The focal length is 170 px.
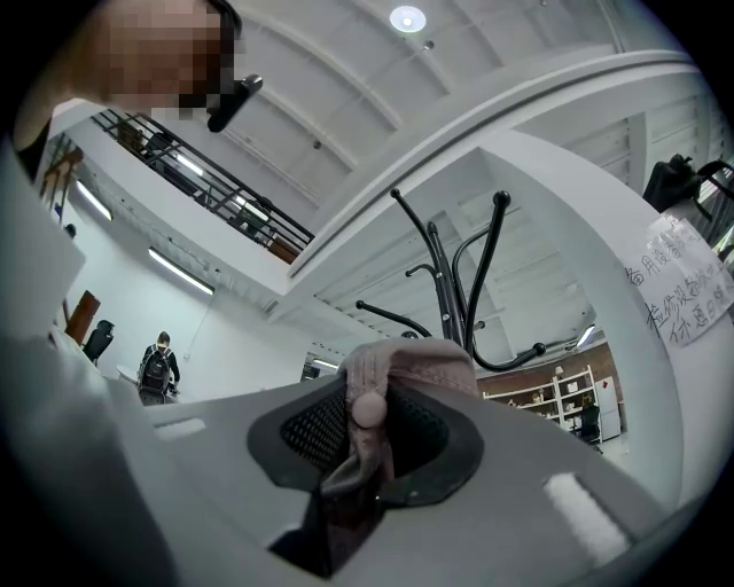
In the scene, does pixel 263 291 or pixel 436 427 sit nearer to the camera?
pixel 436 427

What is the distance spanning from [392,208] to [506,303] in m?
2.016

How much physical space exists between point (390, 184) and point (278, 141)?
13.351 feet

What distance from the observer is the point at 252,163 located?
11.088ft

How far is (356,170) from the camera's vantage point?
135.99 inches

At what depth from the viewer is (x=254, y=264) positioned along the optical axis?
188.0cm

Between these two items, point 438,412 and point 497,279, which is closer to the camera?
point 438,412

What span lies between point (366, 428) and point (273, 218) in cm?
311.3

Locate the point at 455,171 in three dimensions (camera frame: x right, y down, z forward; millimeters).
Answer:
(474, -656, 778)

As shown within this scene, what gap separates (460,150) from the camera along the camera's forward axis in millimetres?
744

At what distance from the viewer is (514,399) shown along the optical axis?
9.785 feet

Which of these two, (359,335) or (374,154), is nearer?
(359,335)

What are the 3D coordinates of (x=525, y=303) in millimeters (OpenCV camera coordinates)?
(2118, 164, 1866)

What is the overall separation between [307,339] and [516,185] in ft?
11.838

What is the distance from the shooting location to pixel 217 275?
86.14 inches

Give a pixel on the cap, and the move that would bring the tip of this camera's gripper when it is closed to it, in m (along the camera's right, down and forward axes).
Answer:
(403,365), offset (0.029, -0.006, -0.002)

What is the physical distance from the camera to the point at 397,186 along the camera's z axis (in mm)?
1110

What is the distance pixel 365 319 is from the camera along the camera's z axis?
8.952 feet
